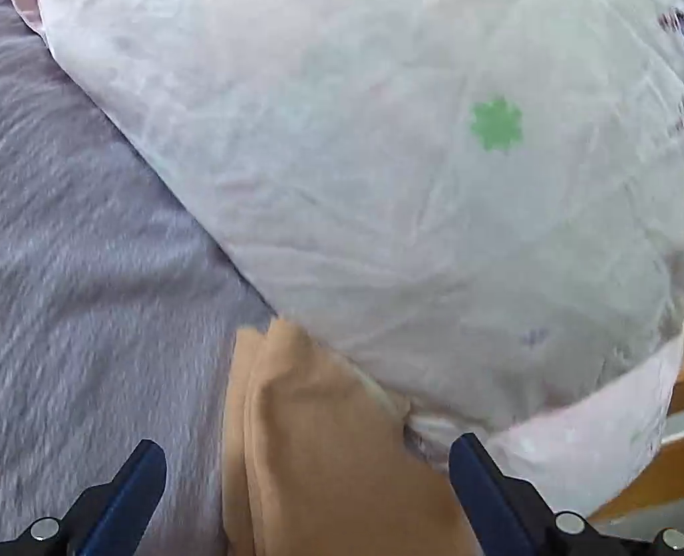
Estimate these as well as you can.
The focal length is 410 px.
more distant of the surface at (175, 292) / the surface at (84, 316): the surface at (175, 292)
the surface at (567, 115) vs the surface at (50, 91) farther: the surface at (567, 115)
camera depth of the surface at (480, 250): 0.196m
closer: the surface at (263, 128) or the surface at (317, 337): the surface at (263, 128)
